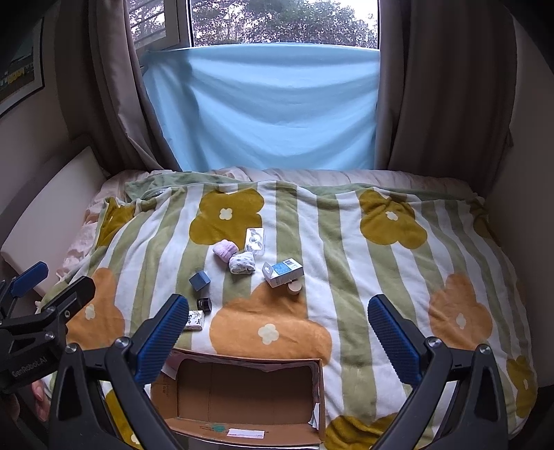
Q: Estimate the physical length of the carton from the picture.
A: Around 9.4 cm.
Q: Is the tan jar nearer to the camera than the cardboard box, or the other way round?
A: The cardboard box.
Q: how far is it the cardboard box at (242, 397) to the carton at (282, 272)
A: Around 30.1 cm.
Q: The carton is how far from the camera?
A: Around 48.5 cm.
